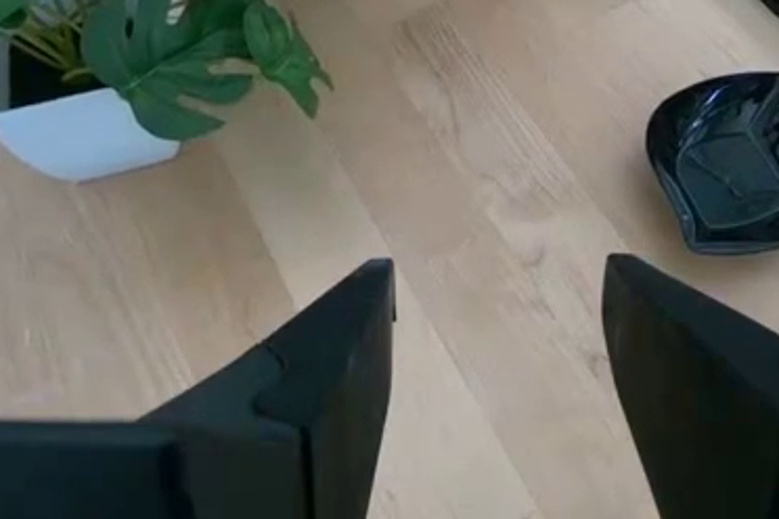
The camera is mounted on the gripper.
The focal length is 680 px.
**Question:** 8 centimeters forward along the gripper axis — would that still leave it short of the irregular black plate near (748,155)? Yes or no?
**Answer:** yes

**Question:** lateral offset of the irregular black plate from the gripper fingers? Reply in plain English.
**Answer:** 13.4 centimeters to the right, roughly.

